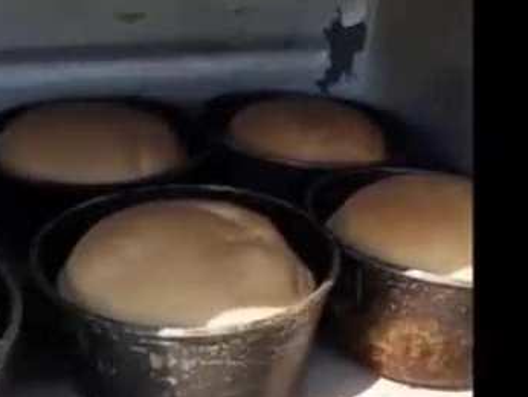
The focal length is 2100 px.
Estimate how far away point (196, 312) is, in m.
1.467
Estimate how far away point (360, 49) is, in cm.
187.5
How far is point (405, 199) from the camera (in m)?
1.641
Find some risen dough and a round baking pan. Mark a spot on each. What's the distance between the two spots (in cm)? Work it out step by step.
Risen dough: pixel (185, 267), depth ~ 149.5 cm
Round baking pan: pixel (186, 356), depth ~ 141.3 cm
Offset in the image plane ~ 6.4 cm
Depth offset = 149.5 - 141.3 = 8.2 cm
Total distance = sqrt(offset in the image plane**2 + depth offset**2) = sqrt(6.4**2 + 8.2**2) = 10.4 cm
